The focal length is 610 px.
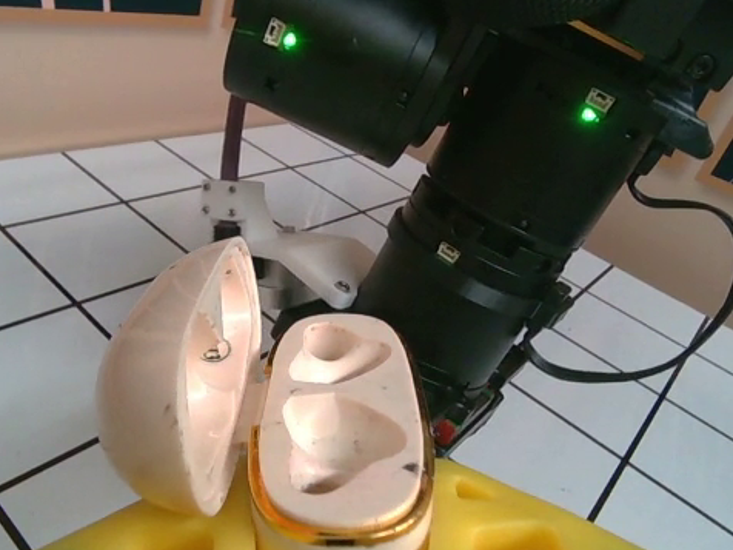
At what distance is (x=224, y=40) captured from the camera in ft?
2.172

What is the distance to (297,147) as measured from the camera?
694 millimetres

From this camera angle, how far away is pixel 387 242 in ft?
0.693

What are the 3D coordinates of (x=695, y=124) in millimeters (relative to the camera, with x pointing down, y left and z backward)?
(-42, -92, -177)

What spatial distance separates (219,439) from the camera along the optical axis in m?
0.074

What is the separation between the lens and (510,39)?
0.174 m

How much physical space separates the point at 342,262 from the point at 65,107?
443mm

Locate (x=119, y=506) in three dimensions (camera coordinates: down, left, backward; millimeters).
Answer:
(104, 111, -265)

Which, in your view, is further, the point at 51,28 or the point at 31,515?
the point at 51,28

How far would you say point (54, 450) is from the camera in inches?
10.97

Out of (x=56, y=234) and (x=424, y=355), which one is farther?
(x=56, y=234)

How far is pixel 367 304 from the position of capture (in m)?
0.213

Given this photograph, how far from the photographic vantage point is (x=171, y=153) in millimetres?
585

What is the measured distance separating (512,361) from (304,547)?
18.9 centimetres

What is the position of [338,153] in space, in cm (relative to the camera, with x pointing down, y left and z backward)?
(-14.2, 3.4, -71.1)

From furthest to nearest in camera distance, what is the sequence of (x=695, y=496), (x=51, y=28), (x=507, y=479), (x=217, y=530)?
(x=51, y=28)
(x=695, y=496)
(x=507, y=479)
(x=217, y=530)

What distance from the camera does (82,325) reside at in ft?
1.161

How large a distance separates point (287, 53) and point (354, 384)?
0.114 m

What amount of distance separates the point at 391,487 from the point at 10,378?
305 millimetres

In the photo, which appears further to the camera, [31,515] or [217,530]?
[31,515]

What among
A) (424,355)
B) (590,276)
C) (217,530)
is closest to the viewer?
(217,530)

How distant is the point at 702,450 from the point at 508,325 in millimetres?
314

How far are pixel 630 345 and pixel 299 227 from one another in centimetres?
29.8
